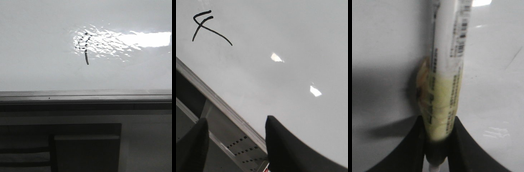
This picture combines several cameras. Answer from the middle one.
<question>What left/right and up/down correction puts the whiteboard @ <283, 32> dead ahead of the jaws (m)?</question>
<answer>right: 0.074, up: 0.047</answer>
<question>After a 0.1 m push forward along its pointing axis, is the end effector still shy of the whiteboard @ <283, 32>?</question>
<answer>yes</answer>
